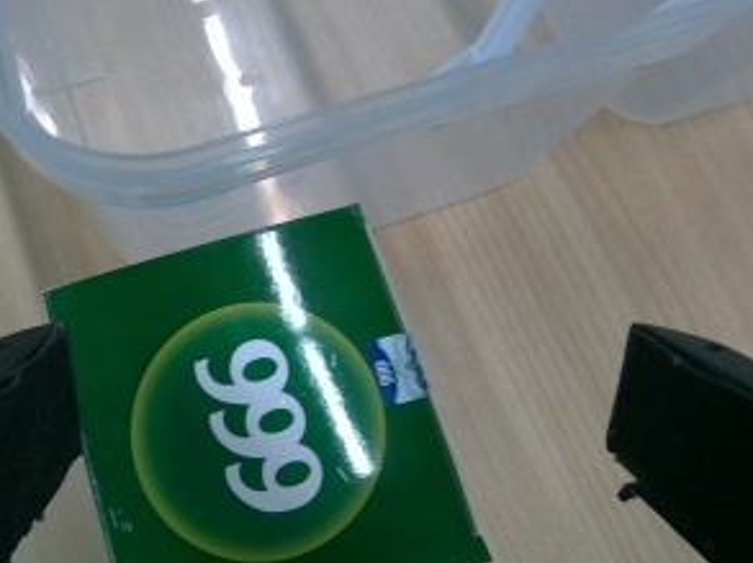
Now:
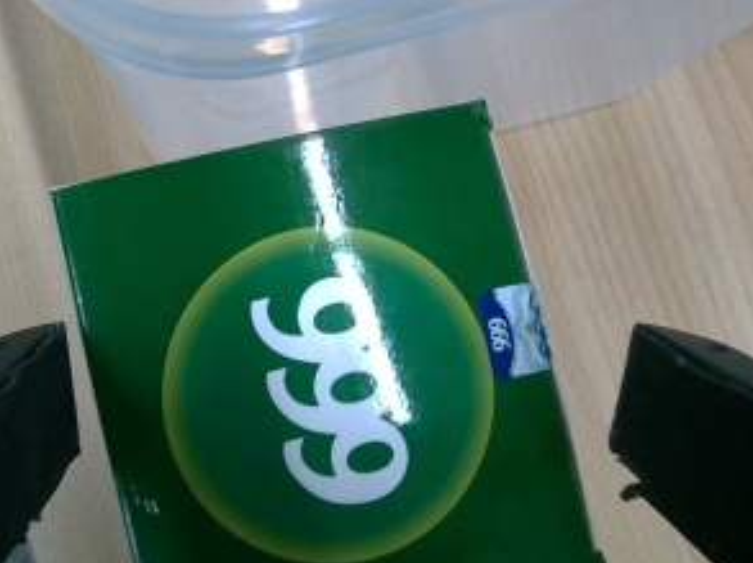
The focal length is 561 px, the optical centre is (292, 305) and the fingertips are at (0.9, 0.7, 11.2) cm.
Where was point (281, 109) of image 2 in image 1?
[222, 221]
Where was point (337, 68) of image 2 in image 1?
[270, 185]
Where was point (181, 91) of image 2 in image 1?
[143, 215]
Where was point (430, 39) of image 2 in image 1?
[345, 155]
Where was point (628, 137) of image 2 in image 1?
[514, 214]
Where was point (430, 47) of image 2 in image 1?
[345, 161]
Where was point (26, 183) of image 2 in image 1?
[19, 289]
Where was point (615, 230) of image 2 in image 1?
[513, 289]
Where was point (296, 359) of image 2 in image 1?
[230, 403]
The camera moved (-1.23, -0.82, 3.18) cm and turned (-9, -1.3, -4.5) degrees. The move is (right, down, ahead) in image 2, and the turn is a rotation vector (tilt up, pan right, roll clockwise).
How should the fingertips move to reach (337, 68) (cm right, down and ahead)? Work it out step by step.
Match in image 1: (270, 185)
Lens distortion: small
Without the rotation = (270, 185) rotated by (9, 1.3, 4.5) degrees = (296, 88)
Parallax in x = 296 − 337 = -41 px
Pixels from centre = 296 − 292 = 4 px
Depth = (focal length × move right − pixels from centre × move ahead) ÷ parallax = (561 × (-1.23) − 4 × 3.18) ÷ (-41) = (-690.03 − 12.72) ÷ (-41) = -702.75 ÷ (-41) = 17.1 cm
Right of the camera = (x − centre x) × depth ÷ focal length = (337 − 292) × 17.1 ÷ 561 = 1.4 cm
Down from the camera = (y − centre y) × depth ÷ focal length = (68 − 305) × 17.1 ÷ 561 = -7.2 cm
Offset = (right, down, depth) − fingertips = (1.4, -7.2, 17.1) − (0.9, 0.7, 11.2) = (0.5, -7.9, 5.9) cm
Would closing now pinch that exact spot? no
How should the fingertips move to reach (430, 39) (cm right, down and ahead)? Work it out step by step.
Match in image 1: (345, 155)
Lens distortion: small
Without the rotation = (345, 155) rotated by (9, 1.3, 4.5) degrees = (377, 61)
Parallax in x = 377 − 430 = -53 px
Pixels from centre = 377 − 292 = 85 px
Depth = (focal length × move right − pixels from centre × move ahead) ÷ parallax = (561 × (-1.23) − 85 × 3.18) ÷ (-53) = (-690.03 − 270.3) ÷ (-53) = -960.33 ÷ (-53) = 18.1 cm
Right of the camera = (x − centre x) × depth ÷ focal length = (430 − 292) × 18.1 ÷ 561 = 4.5 cm
Down from the camera = (y − centre y) × depth ÷ focal length = (39 − 305) × 18.1 ÷ 561 = -8.6 cm
Offset = (right, down, depth) − fingertips = (4.5, -8.6, 18.1) − (0.9, 0.7, 11.2) = (3.6, -9.3, 6.9) cm
Would closing now pinch that exact spot? no
